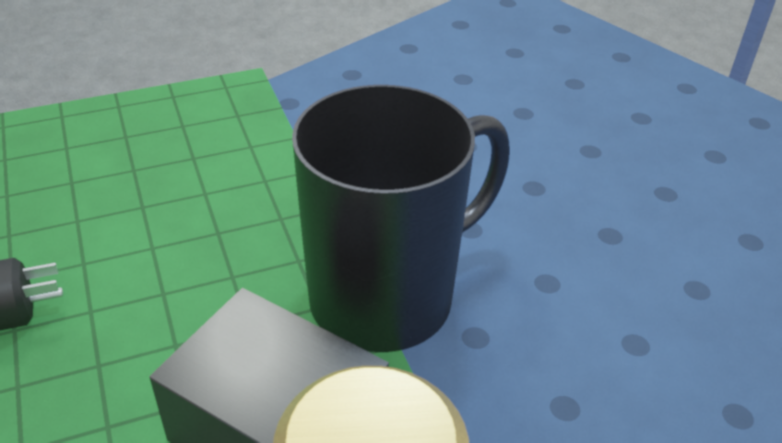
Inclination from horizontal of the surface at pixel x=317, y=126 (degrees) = 89
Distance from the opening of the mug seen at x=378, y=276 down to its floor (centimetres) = 10.4
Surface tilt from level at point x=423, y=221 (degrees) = 89
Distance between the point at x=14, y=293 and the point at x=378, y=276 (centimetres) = 17.8
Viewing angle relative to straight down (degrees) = 48
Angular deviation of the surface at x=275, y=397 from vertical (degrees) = 90
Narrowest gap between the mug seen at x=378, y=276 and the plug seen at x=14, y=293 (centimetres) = 12.3
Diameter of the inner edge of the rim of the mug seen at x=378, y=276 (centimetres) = 7.8
